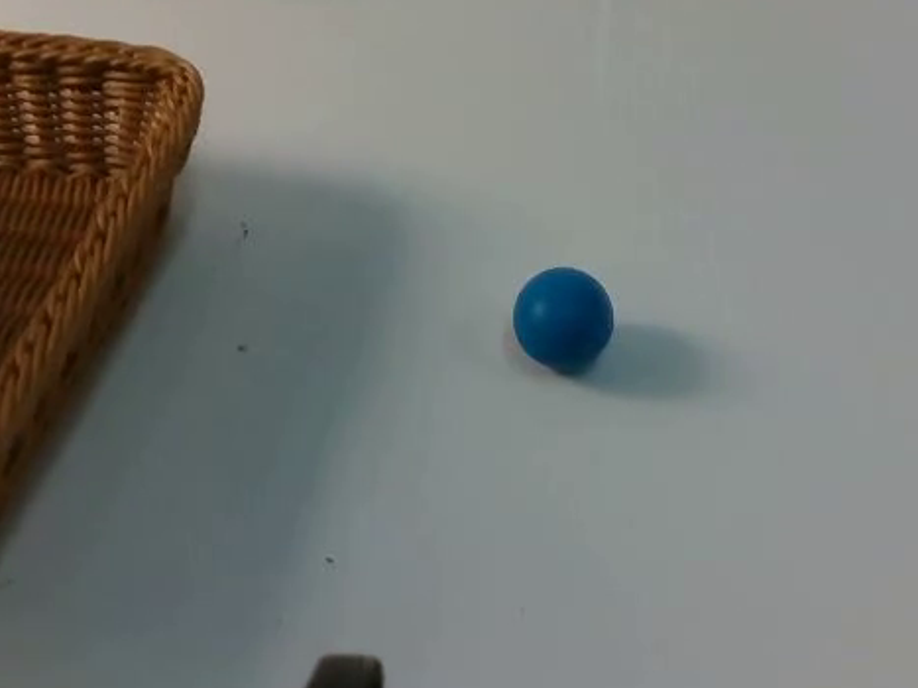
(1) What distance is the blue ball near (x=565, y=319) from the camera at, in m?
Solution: 0.482 m
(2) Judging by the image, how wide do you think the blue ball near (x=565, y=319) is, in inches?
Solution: 1.6 in
